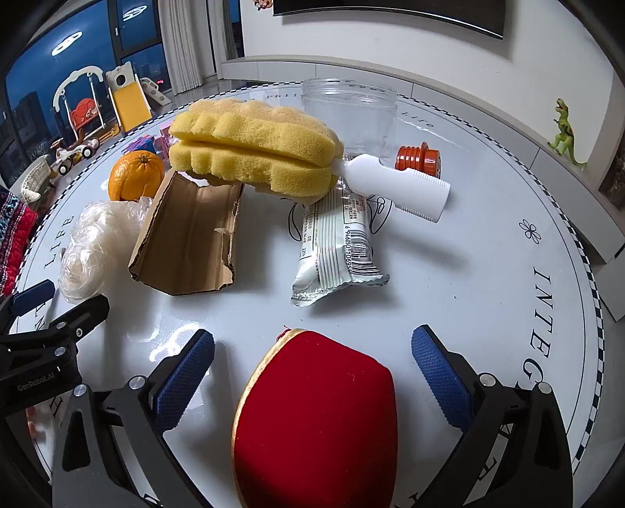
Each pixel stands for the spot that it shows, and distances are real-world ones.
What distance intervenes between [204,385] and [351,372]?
7.2 cm

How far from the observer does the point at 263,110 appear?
10.7cm

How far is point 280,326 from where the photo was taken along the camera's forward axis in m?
0.117

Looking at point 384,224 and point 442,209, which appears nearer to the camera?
point 442,209

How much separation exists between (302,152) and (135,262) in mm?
101

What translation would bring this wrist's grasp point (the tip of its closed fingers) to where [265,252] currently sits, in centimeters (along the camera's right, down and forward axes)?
(-3.0, -4.3, 1.6)

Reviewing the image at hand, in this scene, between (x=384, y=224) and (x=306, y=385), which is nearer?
(x=306, y=385)

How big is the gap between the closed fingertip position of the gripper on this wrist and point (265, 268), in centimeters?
4.5

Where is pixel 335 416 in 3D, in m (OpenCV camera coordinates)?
(0.008, 0.051, 0.068)

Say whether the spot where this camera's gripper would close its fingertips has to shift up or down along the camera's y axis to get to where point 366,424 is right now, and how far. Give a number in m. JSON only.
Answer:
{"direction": "down", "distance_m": 0.020}

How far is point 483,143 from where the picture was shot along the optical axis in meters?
0.270

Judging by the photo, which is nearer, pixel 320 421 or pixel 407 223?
pixel 320 421

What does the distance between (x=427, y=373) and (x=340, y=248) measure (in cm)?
7.0

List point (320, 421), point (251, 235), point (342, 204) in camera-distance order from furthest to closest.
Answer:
point (251, 235)
point (342, 204)
point (320, 421)

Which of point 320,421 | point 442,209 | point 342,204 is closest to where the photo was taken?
point 320,421

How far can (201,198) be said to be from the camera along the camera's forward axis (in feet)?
0.564

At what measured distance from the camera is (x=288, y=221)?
0.160 metres

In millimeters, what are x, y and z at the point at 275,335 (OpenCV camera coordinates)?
(-18, 36, 115)

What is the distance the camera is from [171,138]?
0.192 metres

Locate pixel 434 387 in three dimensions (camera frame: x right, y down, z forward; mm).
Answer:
(50, 51, 80)

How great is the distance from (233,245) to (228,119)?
6.8 centimetres

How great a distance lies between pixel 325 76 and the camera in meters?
1.119

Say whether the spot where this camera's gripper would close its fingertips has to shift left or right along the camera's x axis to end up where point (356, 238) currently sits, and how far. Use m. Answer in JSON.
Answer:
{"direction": "right", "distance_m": 0.019}

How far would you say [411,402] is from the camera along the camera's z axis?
0.093 m

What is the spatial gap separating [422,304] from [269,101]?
38.9 centimetres

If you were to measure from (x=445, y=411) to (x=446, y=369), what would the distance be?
17 mm

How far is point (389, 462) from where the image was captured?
0.065 metres
